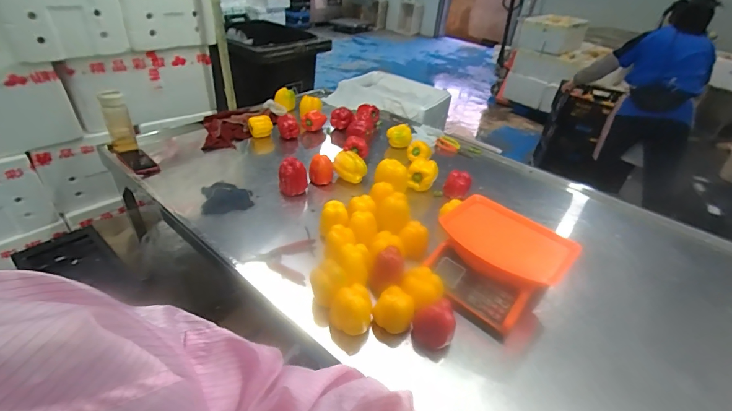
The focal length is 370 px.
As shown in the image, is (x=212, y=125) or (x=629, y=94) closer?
(x=212, y=125)

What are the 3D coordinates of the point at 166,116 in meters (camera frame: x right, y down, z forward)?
(-0.868, -0.389, 1.593)

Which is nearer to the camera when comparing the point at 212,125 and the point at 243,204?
the point at 243,204

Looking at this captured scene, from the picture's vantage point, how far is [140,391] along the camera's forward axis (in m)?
0.19

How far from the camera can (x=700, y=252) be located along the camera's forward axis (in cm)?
99.4

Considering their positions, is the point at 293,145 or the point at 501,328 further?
the point at 293,145

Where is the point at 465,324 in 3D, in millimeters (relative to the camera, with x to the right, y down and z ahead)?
(206, 248, 761)

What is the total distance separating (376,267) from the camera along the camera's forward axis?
2.681 feet

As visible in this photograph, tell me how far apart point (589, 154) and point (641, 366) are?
6.286ft

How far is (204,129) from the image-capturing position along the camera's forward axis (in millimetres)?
1403

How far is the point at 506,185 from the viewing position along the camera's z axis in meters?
1.27

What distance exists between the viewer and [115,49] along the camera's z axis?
4.089 feet

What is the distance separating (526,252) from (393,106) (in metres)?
1.02

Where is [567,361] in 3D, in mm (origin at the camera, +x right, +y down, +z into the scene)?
(401, 310, 729)

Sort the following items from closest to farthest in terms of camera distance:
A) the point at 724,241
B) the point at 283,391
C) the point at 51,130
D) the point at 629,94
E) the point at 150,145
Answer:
the point at 283,391
the point at 724,241
the point at 51,130
the point at 150,145
the point at 629,94

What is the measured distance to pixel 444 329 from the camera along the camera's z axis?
2.261 ft

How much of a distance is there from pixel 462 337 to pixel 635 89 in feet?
6.23

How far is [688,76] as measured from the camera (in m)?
1.77

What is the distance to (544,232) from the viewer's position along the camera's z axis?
33.84 inches

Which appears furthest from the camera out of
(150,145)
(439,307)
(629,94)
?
(629,94)

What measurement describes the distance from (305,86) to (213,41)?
0.69 meters

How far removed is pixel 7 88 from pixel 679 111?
275.6 cm

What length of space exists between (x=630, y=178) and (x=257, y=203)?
2228 millimetres
